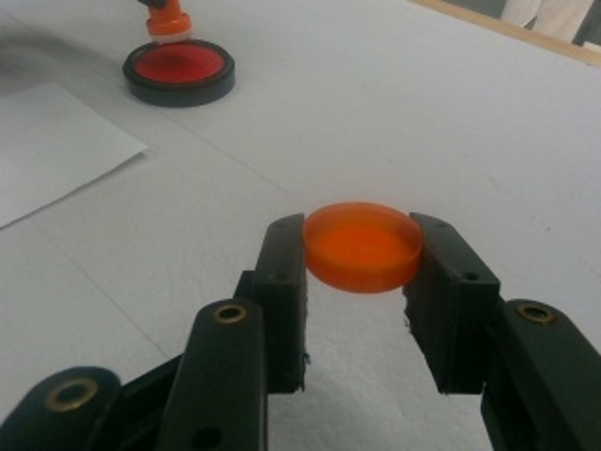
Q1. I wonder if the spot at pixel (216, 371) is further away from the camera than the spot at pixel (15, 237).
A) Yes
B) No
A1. B

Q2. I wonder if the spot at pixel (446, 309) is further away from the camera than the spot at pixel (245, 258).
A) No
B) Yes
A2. A

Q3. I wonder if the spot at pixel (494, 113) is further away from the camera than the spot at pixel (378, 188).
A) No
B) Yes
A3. B

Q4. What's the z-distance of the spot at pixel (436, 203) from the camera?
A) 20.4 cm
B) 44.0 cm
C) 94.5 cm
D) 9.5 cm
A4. A

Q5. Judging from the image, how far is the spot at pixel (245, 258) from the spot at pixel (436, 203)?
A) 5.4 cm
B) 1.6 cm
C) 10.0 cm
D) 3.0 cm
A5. C

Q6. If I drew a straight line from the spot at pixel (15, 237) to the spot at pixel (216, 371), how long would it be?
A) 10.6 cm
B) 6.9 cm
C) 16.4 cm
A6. C

